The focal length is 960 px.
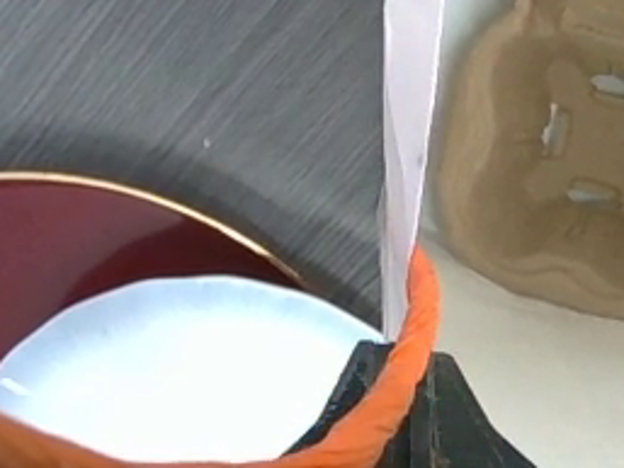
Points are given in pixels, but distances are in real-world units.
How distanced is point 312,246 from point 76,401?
0.11m

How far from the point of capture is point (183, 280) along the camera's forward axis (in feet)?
1.17

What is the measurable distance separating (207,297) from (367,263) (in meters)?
0.07

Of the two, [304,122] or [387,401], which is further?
[304,122]

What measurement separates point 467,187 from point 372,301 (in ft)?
0.21

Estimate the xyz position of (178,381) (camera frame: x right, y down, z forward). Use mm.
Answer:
(-52, 59, 387)

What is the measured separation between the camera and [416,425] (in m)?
0.11

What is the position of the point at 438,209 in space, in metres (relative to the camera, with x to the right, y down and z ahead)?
(0.051, -0.010, 0.383)

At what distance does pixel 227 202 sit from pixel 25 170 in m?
0.08

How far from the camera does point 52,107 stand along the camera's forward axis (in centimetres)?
38.7

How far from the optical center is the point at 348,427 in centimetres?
10.5

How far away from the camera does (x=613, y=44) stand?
355 mm

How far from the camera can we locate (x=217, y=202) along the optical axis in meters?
0.39

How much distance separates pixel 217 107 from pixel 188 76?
0.053 feet

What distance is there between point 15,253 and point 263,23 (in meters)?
0.14

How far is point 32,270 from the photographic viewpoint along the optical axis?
398 mm

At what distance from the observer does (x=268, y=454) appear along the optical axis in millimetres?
400

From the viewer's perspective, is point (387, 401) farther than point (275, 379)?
No

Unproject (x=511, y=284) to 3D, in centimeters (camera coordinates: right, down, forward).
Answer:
(8.1, 2.1, 38.3)

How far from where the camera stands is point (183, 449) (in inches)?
15.82
